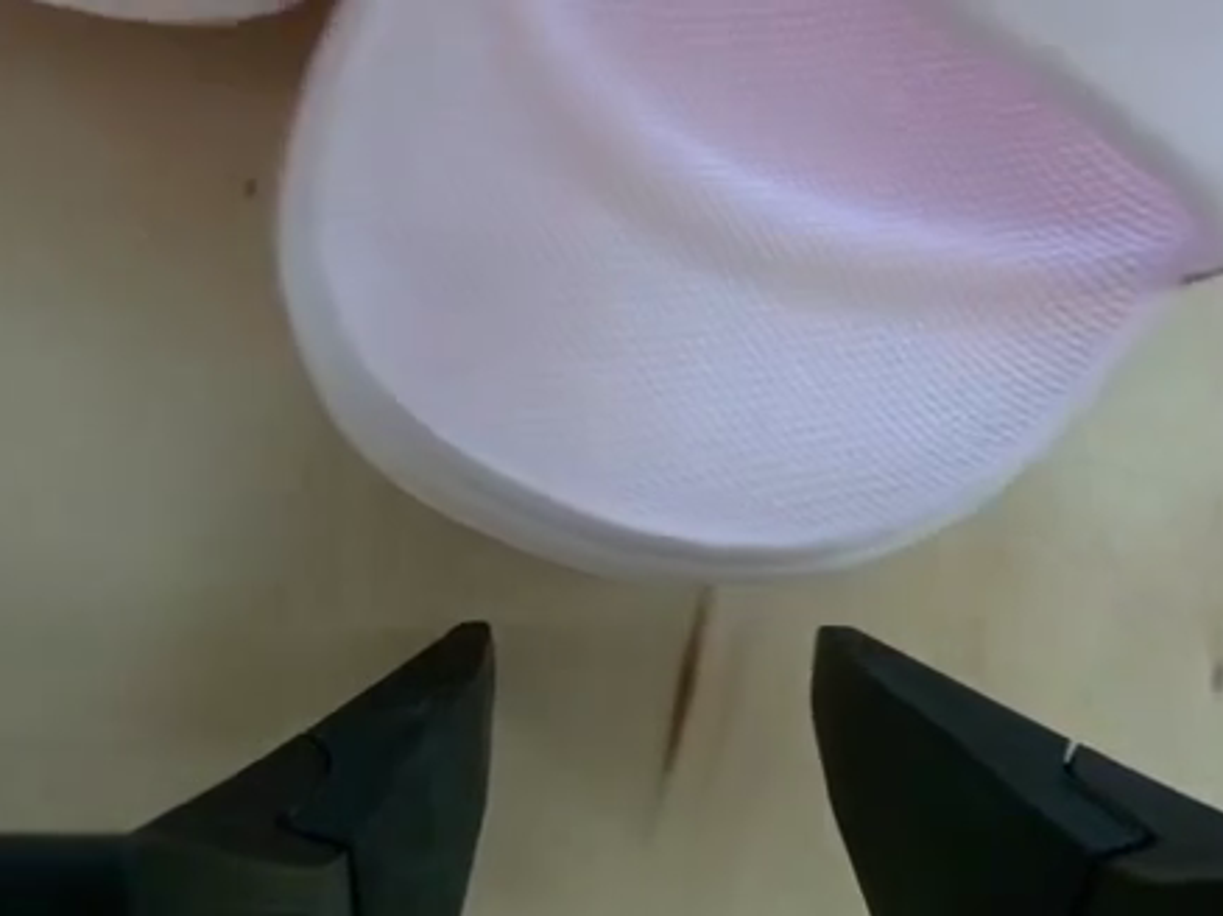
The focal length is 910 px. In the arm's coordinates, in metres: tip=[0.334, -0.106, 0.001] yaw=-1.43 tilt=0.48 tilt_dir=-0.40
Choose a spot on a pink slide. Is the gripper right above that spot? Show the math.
Pink slide: pixel (774, 252)
Where the gripper would land: (628, 665)
Gap right in the image ≈ 0.003 m
Gap up in the image ≈ 0.041 m
Image right, in the arm's axes = (cos(yaw), sin(yaw)) = (cos(-1.43), sin(-1.43)) = (0.140, -0.990)
Image up, in the arm's axes = (-sin(yaw), cos(yaw)) = (0.990, 0.140)
Move = gap right · image right + gap up · image up = 0.003 · (0.140, -0.990) + 0.041 · (0.990, 0.140) = (0.041, 0.003) m
Goal = tip + move = (0.334, -0.106) + (0.041, 0.003) = (0.375, -0.103) m
Length of the move = √(0.041² + 0.003²) = 0.041 m
Lined up (within 0.02 m)? 0.041 ≥ 0.02, so no
